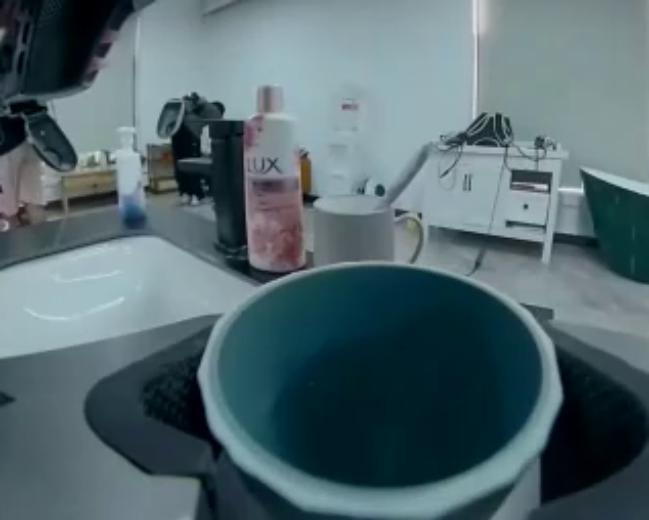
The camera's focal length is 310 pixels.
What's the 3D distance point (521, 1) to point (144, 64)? 5.83 m
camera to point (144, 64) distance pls 4.36 m
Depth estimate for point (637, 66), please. 1.65 m
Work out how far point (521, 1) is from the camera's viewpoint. 2.03 m
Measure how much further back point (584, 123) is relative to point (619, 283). 0.39 m
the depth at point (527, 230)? 2.34 m
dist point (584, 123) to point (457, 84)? 1.46 m
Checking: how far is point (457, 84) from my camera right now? 2.81 m
